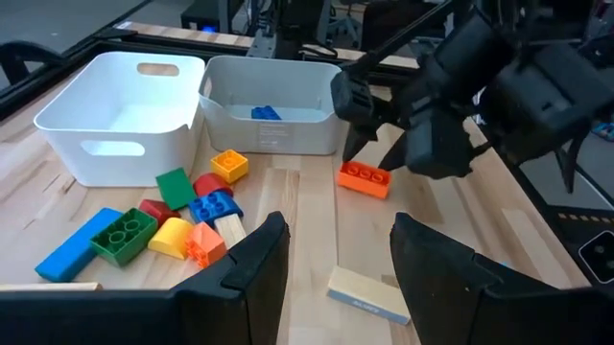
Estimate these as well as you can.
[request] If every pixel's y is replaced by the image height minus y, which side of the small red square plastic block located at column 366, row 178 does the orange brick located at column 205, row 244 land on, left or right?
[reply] left
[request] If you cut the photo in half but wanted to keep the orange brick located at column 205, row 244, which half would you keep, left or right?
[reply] left
